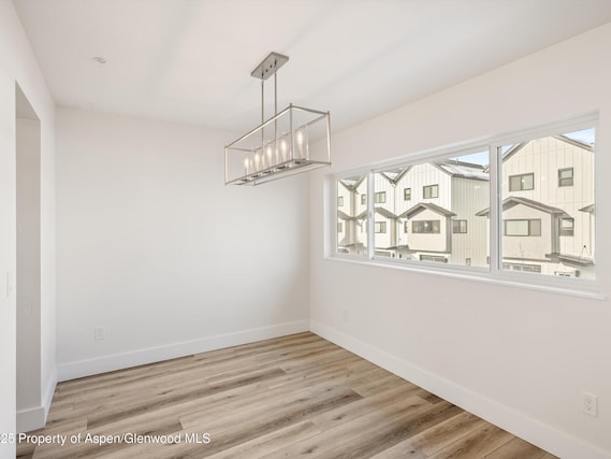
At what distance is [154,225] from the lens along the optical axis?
12.3ft

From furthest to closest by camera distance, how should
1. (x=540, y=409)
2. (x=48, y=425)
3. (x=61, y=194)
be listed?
(x=61, y=194) → (x=48, y=425) → (x=540, y=409)

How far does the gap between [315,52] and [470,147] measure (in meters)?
1.50

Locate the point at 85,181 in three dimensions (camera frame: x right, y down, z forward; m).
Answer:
(-2.13, -0.47, 3.41)

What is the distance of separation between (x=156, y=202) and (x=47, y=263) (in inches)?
45.4

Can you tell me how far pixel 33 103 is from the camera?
235cm

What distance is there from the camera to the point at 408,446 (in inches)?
87.8

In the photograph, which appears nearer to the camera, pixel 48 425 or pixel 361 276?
pixel 48 425

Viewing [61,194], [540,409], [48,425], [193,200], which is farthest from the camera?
[193,200]

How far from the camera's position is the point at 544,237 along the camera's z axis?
2.32 metres

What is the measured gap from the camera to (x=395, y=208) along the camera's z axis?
3649 mm

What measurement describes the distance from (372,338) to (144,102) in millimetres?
3215

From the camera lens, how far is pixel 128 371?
3.51 m

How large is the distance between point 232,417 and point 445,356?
178cm

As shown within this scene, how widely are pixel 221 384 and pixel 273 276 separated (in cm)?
155

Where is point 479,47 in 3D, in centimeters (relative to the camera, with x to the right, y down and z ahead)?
(111, -115, 213)

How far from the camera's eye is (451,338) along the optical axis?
2787 millimetres

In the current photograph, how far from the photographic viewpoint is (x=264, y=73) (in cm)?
247

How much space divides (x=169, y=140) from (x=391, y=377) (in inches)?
133

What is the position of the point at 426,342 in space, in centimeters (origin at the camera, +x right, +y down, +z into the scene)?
(108, 100, 301)

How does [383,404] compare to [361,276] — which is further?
[361,276]

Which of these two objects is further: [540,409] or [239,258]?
[239,258]

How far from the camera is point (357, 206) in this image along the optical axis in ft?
13.7
